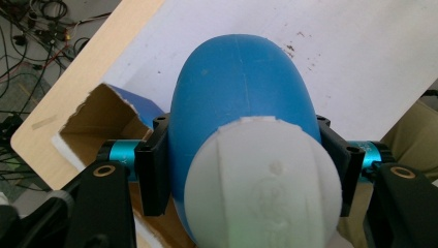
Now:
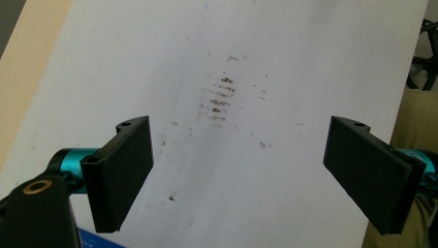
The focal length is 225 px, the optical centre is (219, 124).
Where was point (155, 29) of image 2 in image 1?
out of view
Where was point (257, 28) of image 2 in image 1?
[328, 19]
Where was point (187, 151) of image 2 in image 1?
hidden
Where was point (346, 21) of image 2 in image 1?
[395, 38]
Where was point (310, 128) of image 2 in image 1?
[333, 102]
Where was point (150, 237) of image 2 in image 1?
hidden
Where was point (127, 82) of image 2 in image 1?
[222, 23]
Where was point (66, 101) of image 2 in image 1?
[177, 20]
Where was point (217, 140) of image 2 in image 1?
hidden
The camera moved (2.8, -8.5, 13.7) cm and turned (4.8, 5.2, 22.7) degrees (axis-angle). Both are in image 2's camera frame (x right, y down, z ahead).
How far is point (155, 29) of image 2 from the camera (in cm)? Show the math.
Match in image 1: out of view, so can't triangulate
Depth by eye ~ 33.1 cm
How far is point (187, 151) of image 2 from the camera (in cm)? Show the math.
Match in image 1: hidden, so can't triangulate
Depth by eye ~ 31.4 cm
